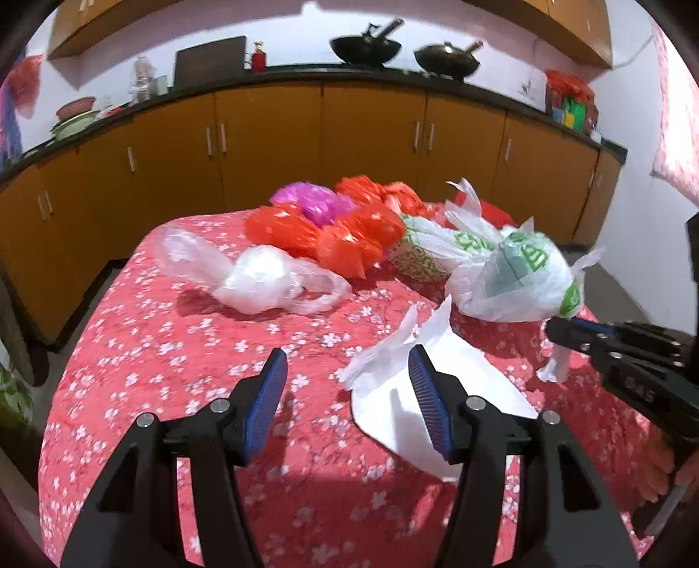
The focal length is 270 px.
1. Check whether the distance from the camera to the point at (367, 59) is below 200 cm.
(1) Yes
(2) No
1
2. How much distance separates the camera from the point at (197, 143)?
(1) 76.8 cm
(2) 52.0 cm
1
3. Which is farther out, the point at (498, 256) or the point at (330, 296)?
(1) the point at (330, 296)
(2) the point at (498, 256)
1
